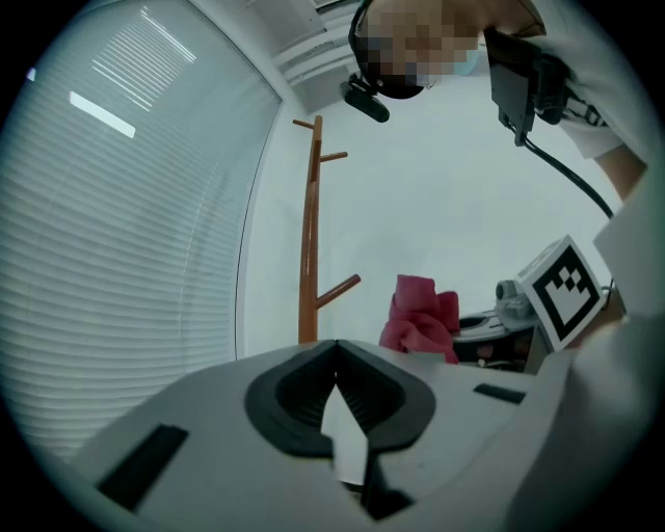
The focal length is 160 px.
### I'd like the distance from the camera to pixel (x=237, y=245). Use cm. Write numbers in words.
Forty-six centimetres

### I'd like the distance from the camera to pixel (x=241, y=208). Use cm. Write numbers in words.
Forty-nine centimetres

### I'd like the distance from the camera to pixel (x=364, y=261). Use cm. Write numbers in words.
Fifty-six centimetres

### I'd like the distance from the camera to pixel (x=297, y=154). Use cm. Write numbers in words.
Sixty-five centimetres

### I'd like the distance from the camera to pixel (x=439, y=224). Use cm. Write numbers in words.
Forty-seven centimetres

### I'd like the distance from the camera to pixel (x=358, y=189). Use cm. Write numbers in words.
Sixty-one centimetres

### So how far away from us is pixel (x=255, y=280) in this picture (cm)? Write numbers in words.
Forty-eight centimetres

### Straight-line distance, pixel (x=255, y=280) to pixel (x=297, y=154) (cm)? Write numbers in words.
Sixty-one centimetres

